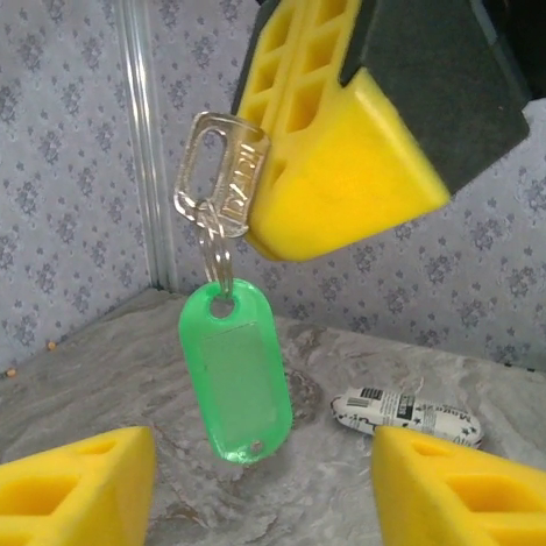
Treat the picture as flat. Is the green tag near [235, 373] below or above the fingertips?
above
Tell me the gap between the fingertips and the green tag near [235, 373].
about 1.7 cm
